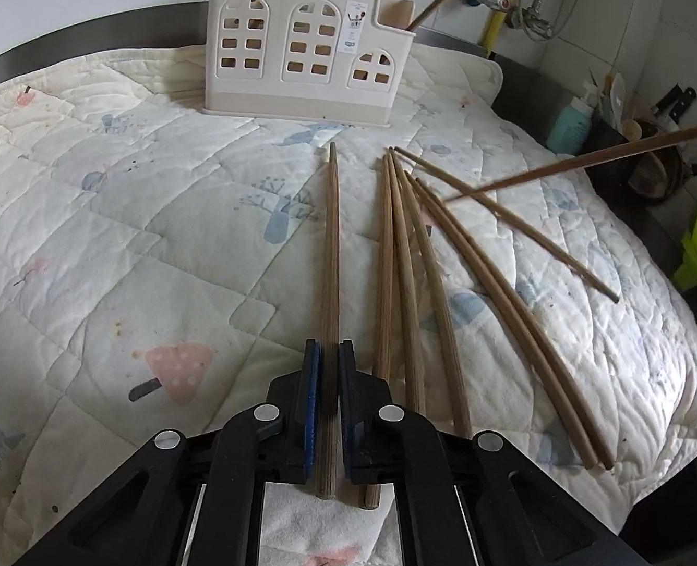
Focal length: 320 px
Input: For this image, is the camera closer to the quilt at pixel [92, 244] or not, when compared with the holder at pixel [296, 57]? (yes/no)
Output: yes
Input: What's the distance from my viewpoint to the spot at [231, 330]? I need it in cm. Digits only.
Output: 12.6
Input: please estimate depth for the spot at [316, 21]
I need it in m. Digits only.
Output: 0.204
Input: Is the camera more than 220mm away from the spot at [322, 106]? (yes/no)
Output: yes
